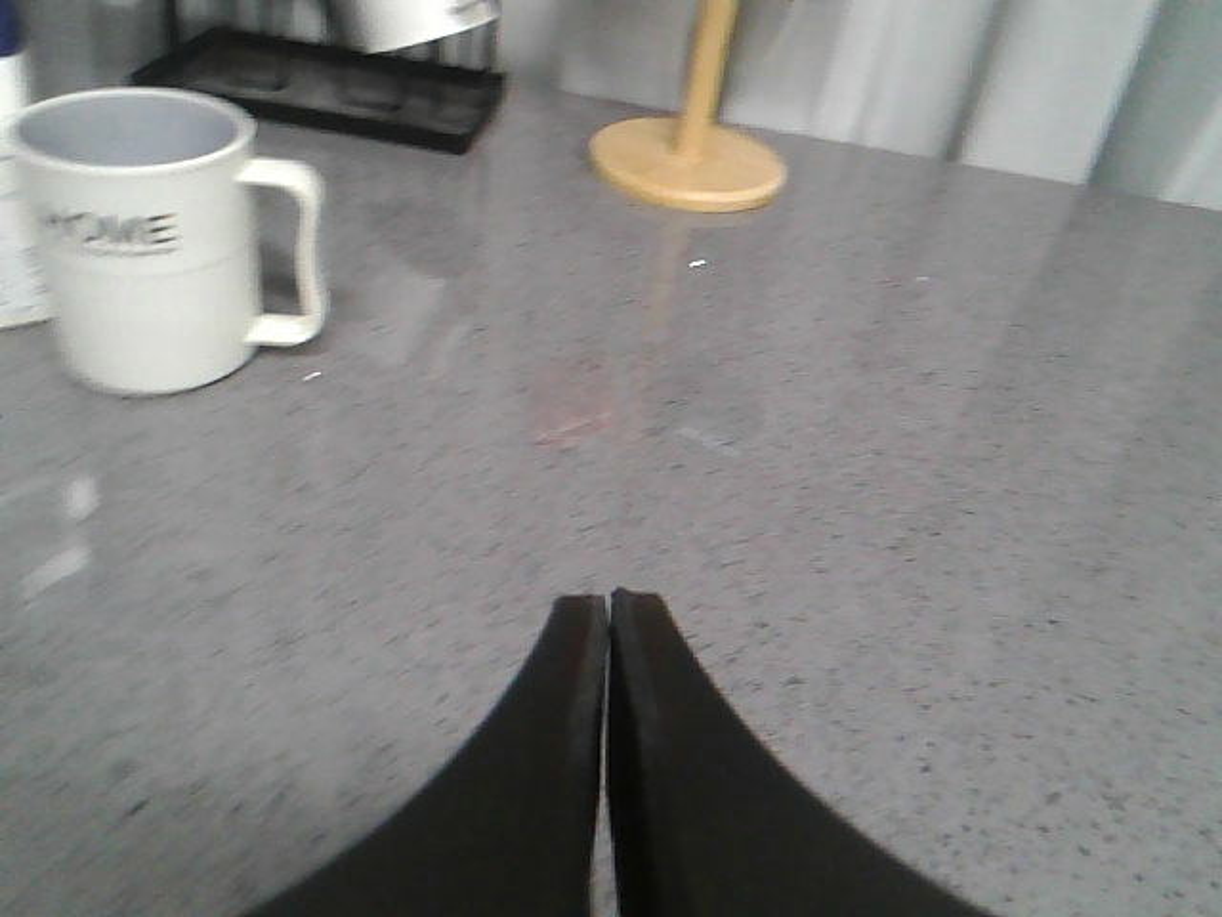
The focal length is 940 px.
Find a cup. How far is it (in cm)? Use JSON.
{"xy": [138, 176], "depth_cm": 32.9}
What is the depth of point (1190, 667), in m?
0.335
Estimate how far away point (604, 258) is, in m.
0.534
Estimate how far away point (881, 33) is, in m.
0.700
